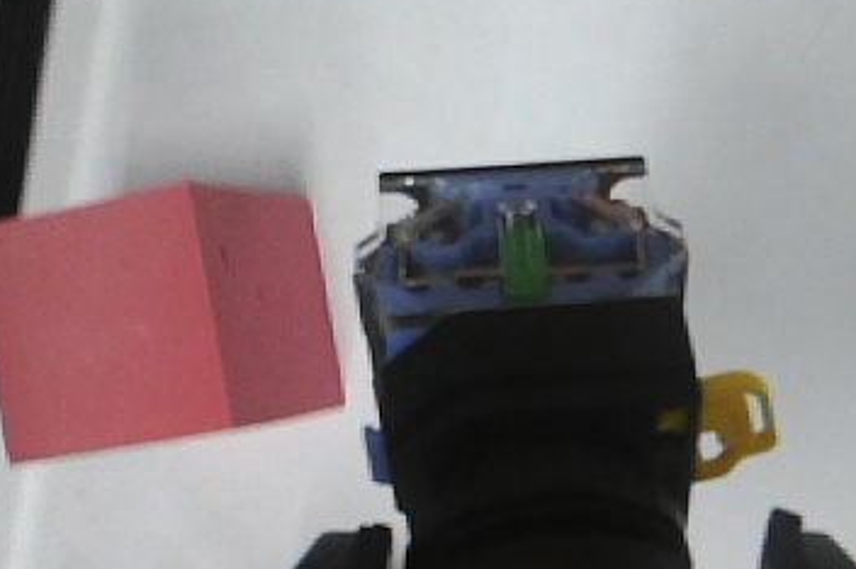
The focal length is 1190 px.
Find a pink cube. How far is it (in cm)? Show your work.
Position in the image: (147, 314)
Edges: (133, 196), (178, 437)
Apparent size = sqrt((178 - 133)^2 + (437 - 196)^2) = 245 px
True size ≈ 5.6 cm
Distance = focal length * true size / apparent size = 1190 * 5.6 / 245 = 27.2 cm
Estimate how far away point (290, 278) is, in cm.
30.8
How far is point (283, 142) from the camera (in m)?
0.33
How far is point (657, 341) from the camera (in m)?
0.12
